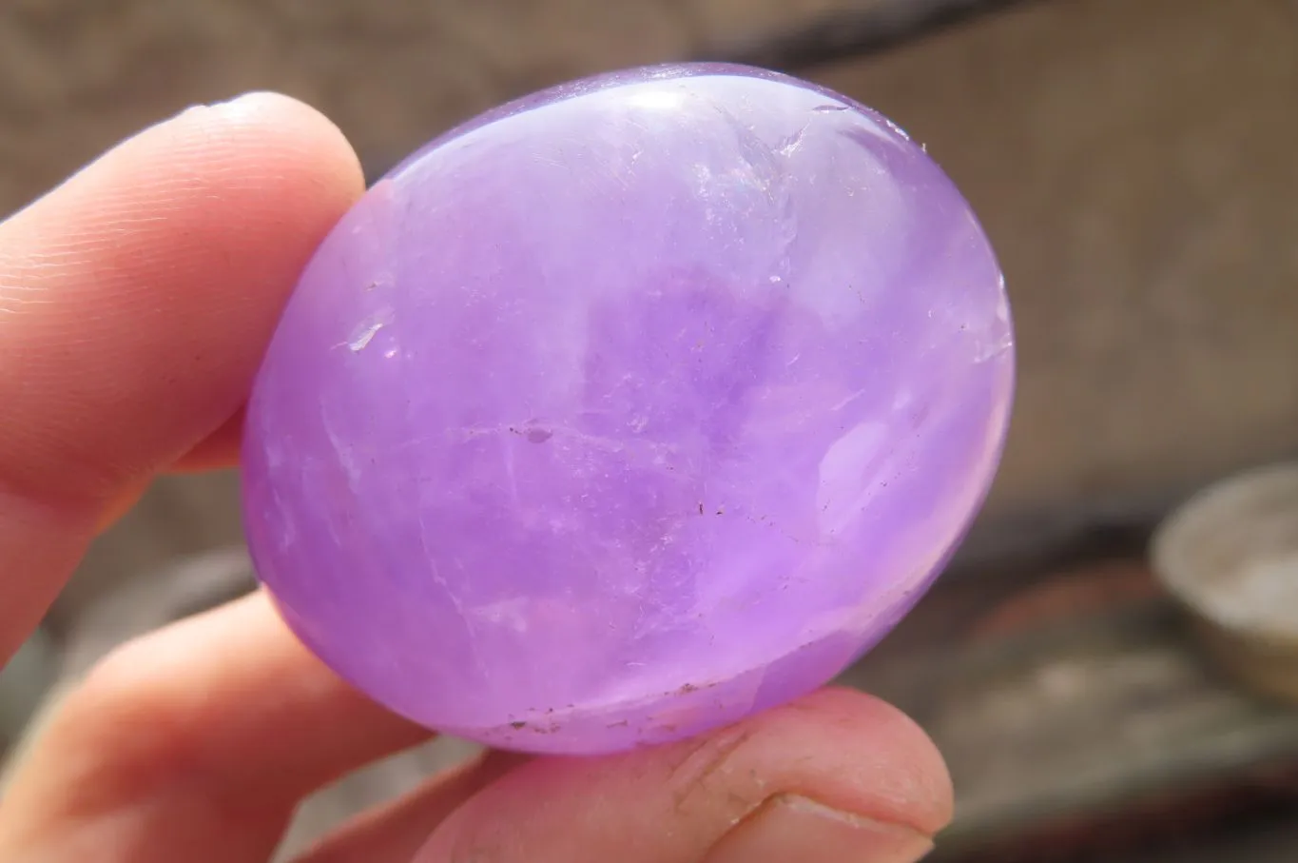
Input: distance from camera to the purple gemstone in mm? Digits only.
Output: 102
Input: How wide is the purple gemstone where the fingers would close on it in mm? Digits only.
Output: 42
